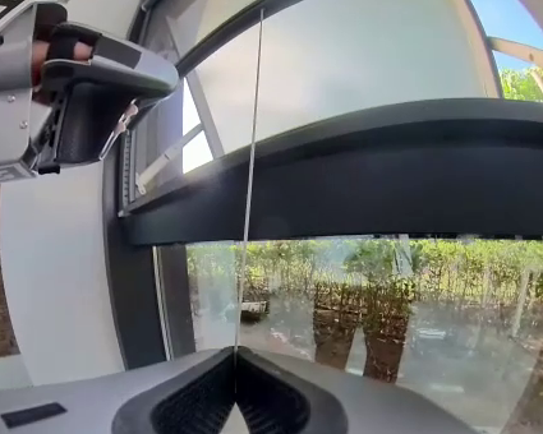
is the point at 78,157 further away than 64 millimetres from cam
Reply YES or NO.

YES

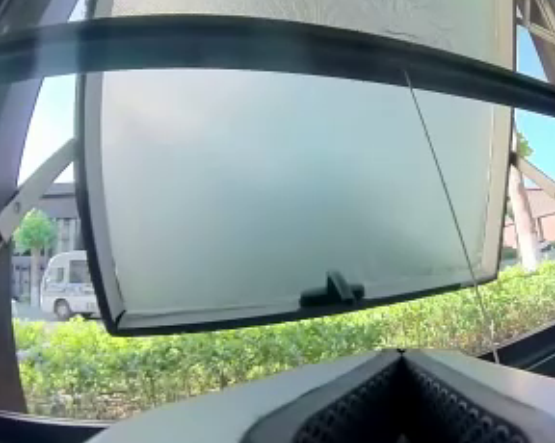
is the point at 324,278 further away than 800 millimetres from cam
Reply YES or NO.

NO

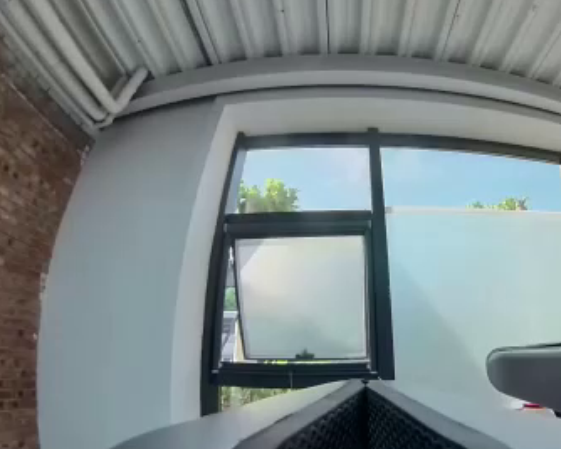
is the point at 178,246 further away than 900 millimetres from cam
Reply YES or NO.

YES

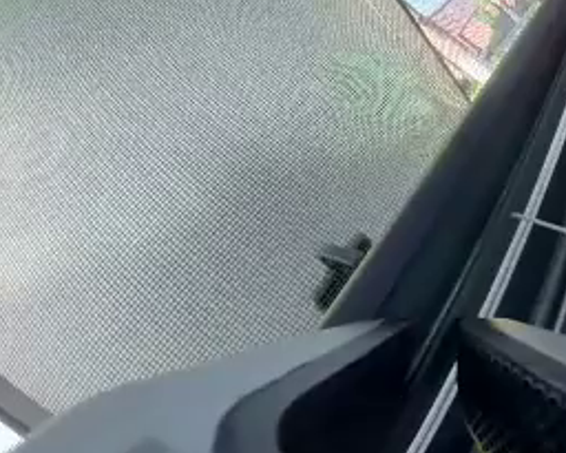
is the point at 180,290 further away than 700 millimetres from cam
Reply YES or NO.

NO

